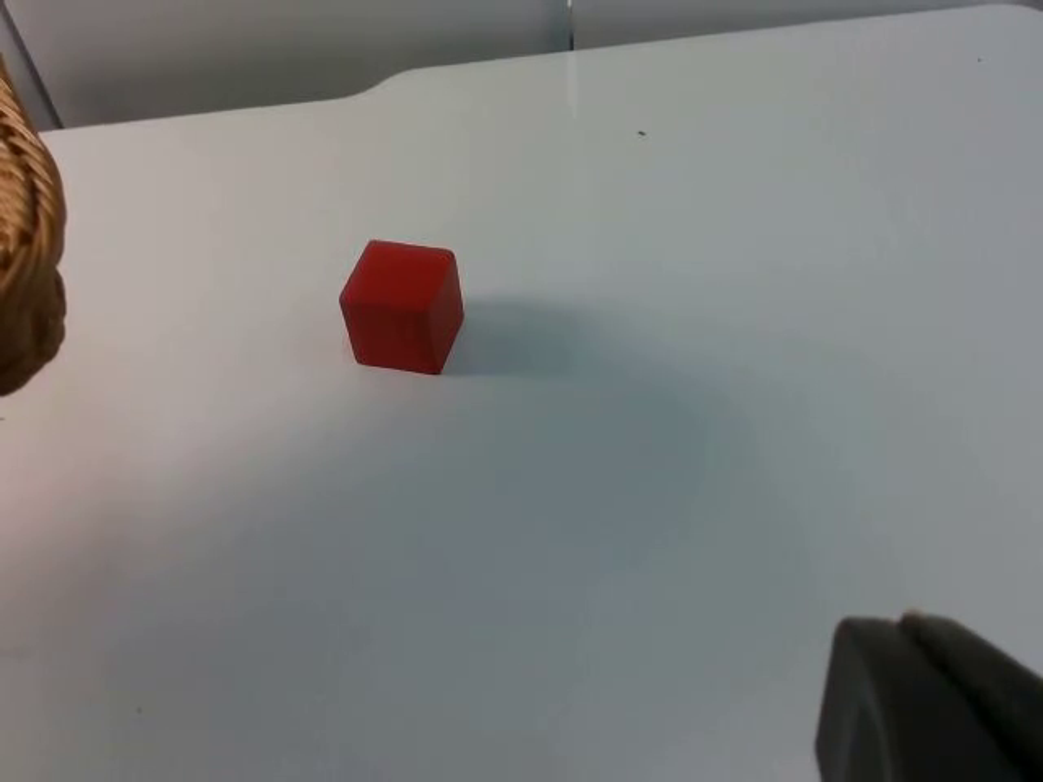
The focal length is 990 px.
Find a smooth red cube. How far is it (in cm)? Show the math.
Position in the image: (400, 297)
Edge pixels: (393, 367), (410, 244)
Apparent size = sqrt((410 - 393)^2 + (367 - 244)^2) = 124 px
Actual size ≈ 6.6 cm
Depth = focal length * actual size / apparent size = 990 * 6.6 / 124 = 52.7 cm
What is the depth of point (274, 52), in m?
0.763
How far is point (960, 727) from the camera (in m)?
0.093
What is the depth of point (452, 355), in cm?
54.5
